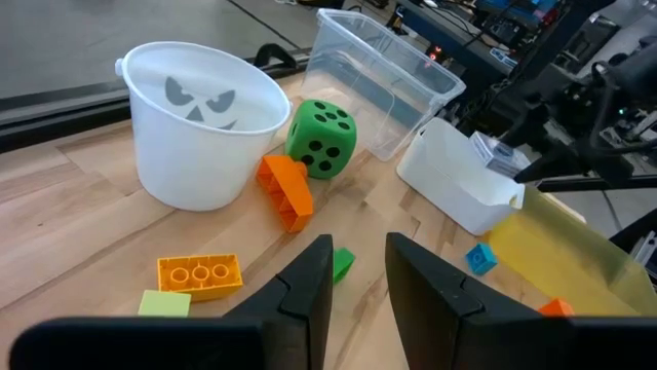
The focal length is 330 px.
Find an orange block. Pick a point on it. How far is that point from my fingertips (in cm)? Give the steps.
Where the fingertips would meet: pixel (362, 246), depth ≈ 11.0 cm
Orange block: pixel (281, 174), depth ≈ 39.1 cm
Ahead = object depth − fingertip depth = 39.1 − 11.0 = 28.1 cm
Right of the fingertips ≈ -6.8 cm
Down from the fingertips ≈ -3.5 cm
Straight-line distance = √(ahead² + right² + down²) = √(28.1² + (-6.8)² + (-3.5)²) = 29.1 cm
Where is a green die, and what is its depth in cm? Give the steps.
Pixel: (320, 144)
Edges: (292, 125), (350, 154)
Apparent size = √((350 − 292)² + (154 − 125)²) = 65 px
True size ≈ 8.5 cm
Depth = focal length × true size ÷ apparent size = 330 × 8.5 ÷ 65 = 43.2 cm
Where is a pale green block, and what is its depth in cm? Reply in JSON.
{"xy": [162, 303], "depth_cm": 23.6}
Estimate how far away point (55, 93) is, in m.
1.54
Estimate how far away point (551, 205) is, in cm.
65.1
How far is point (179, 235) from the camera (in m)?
0.32
